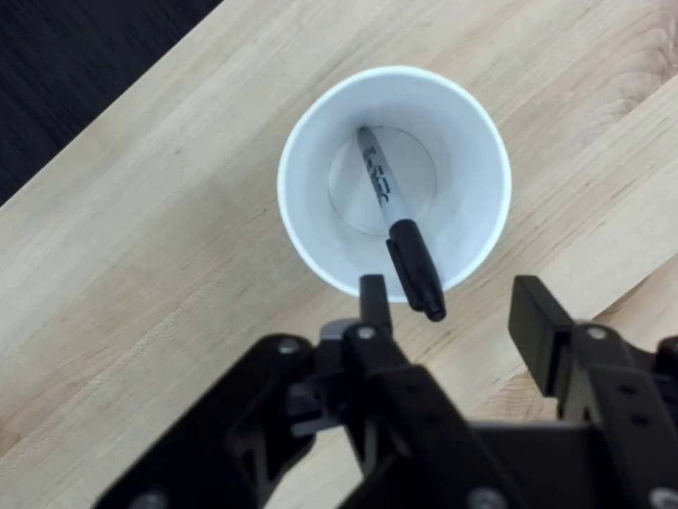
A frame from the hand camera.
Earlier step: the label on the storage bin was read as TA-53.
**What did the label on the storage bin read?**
The label on the storage bin read TA-53.

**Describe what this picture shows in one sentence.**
A robot gripper is poised over a wooden surface, next to a white cup with a black-capped marker leaning inside it.

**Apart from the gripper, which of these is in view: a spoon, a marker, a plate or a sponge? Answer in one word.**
Marker

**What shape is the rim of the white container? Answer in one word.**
Round

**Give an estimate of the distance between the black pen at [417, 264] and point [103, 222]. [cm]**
20.5

